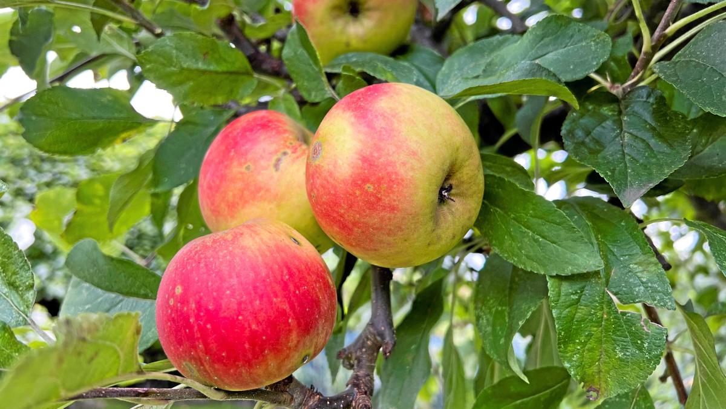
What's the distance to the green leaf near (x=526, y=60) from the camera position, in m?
0.369 m
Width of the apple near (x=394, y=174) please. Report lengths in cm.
7.4 cm
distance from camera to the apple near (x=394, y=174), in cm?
32.3 cm
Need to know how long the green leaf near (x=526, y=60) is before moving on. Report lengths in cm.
7.8 cm
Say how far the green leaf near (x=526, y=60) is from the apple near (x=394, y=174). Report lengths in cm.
9.3 cm
